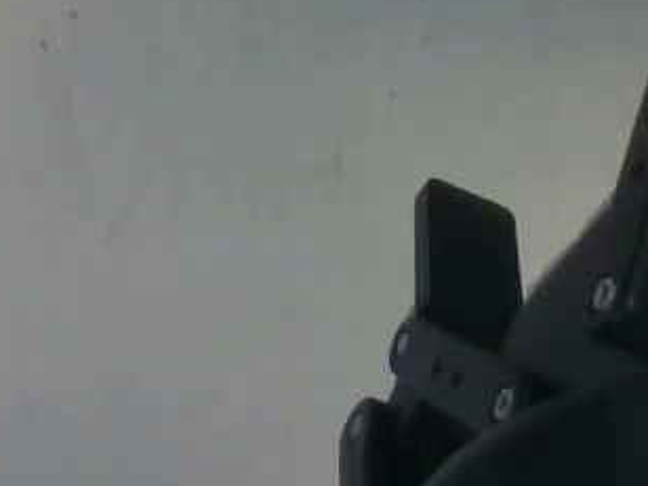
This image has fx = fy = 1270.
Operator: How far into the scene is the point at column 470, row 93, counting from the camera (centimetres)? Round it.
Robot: Around 54 centimetres.
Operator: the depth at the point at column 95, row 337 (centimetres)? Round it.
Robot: Around 58 centimetres.
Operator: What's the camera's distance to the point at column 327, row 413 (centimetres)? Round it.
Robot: Around 60 centimetres.
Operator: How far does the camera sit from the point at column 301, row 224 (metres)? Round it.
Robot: Around 0.56 metres.
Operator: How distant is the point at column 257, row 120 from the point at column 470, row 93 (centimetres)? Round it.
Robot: Around 9 centimetres.
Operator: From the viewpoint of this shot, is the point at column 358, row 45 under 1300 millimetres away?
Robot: Yes.
